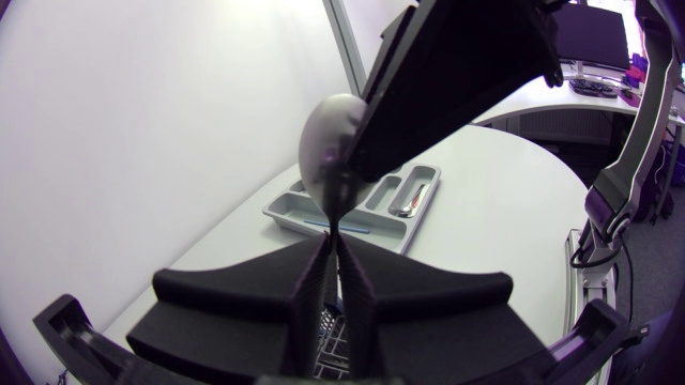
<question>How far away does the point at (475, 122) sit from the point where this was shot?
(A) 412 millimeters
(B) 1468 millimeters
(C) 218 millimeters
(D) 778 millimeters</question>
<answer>(D)</answer>
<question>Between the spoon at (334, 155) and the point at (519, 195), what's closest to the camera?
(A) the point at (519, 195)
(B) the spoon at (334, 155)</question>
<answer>(B)</answer>
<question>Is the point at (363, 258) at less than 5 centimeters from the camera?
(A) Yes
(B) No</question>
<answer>(B)</answer>
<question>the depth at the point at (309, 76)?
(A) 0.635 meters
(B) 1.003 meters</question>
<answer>(B)</answer>
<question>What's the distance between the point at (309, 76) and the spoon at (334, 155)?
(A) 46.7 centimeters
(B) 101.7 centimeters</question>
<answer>(B)</answer>
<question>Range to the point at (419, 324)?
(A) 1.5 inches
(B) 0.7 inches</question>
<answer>(A)</answer>
